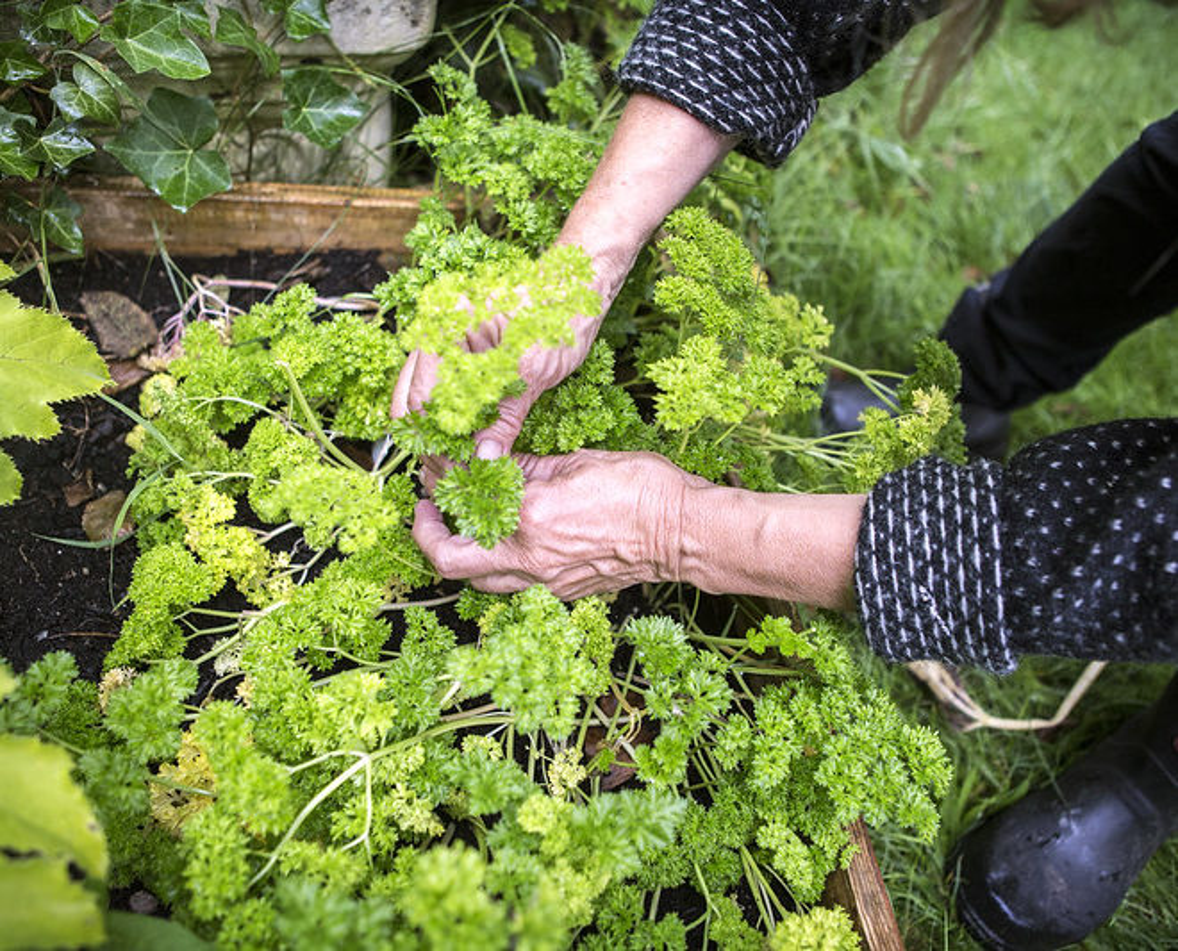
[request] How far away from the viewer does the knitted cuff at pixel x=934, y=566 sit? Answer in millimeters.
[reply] 523 millimeters.
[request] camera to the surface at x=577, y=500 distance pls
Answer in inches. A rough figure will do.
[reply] 22 inches.
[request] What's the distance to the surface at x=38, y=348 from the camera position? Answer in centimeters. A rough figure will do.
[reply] 55 centimeters.
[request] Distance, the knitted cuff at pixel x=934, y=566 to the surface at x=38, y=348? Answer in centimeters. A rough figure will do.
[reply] 40 centimeters.
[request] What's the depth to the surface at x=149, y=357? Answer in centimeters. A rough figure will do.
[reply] 68 centimeters.
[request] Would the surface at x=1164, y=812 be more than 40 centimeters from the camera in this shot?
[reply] Yes.
